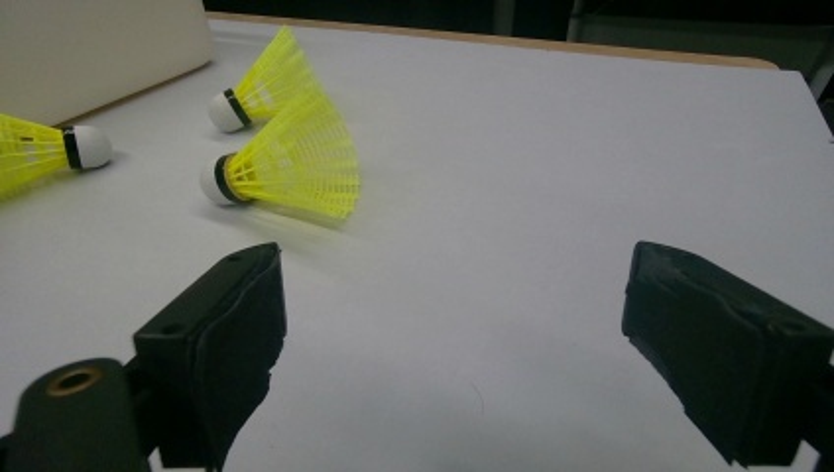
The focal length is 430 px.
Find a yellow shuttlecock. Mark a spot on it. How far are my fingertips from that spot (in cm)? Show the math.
Where the fingertips would meet: pixel (450, 260), depth ≈ 11.2 cm
Yellow shuttlecock: pixel (294, 172), depth ≈ 20.9 cm
Forward = object depth − fingertip depth = 20.9 − 11.2 = 9.7 cm
Right of the fingertips ≈ -6.9 cm
Down from the fingertips ≈ -3.8 cm
Total distance = √(forward² + right² + down²) = √(9.7² + (-6.9)² + (-3.8)²) = 12.5 cm
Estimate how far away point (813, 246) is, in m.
0.193
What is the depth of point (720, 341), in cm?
7.1
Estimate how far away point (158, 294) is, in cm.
18.9
